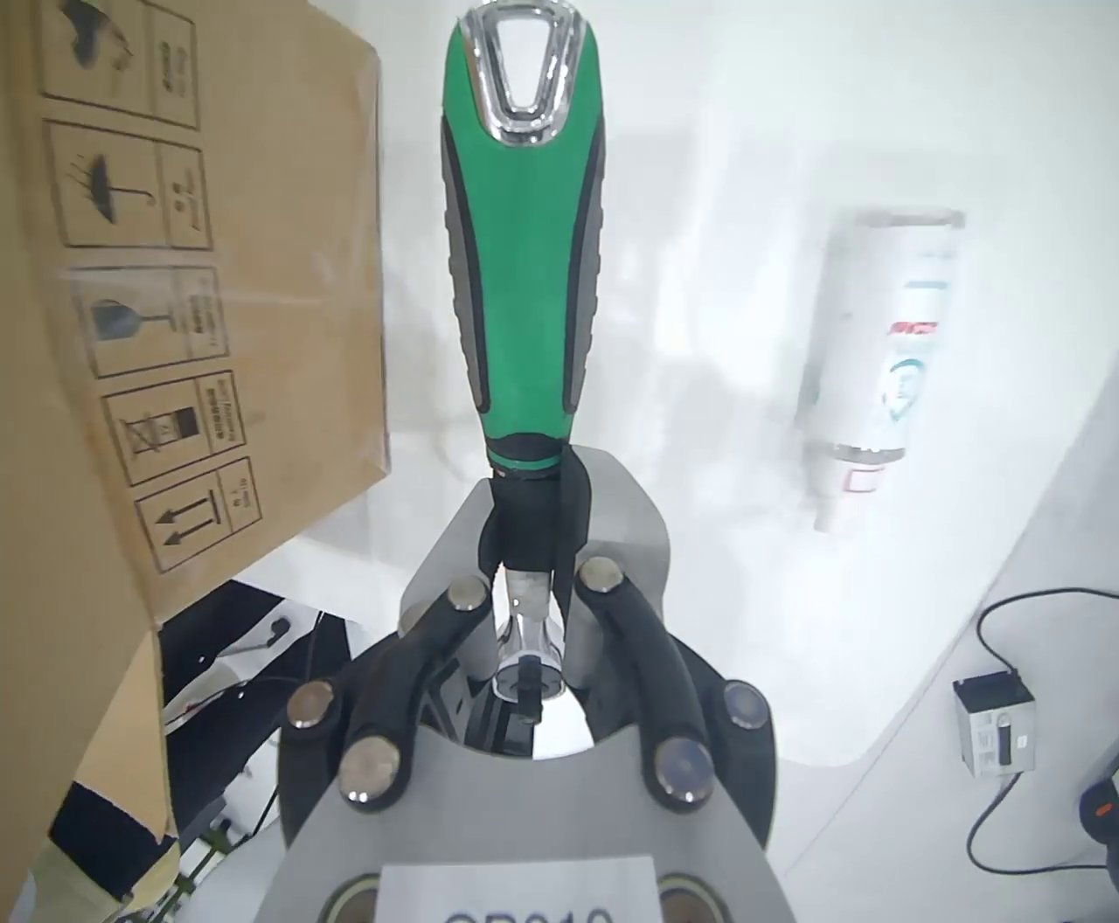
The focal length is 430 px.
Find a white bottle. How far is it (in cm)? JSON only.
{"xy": [879, 349], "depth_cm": 16.6}
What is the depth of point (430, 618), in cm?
7.7
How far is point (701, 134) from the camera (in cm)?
18.2
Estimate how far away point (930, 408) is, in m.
0.196
